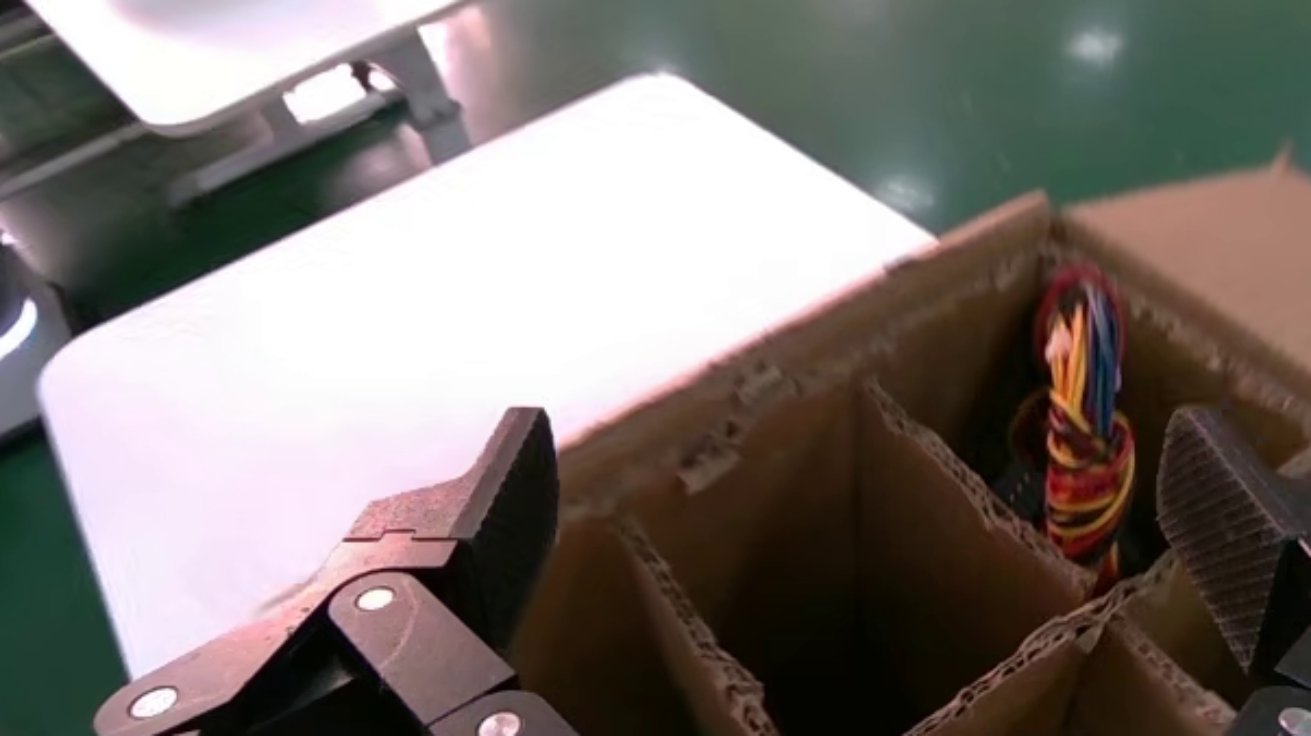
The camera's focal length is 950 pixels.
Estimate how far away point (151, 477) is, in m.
0.634
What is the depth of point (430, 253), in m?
0.777
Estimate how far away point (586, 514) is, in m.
0.250
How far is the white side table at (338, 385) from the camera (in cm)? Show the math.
Physical size ≈ 60.2 cm
Endpoints: (79, 524), (787, 145)
Apparent size = sqrt((787 - 79)^2 + (524 - 145)^2) = 803 px
Distance from the camera = focal length * physical size / apparent size = 950 * 60.2 / 803 = 71.2 cm
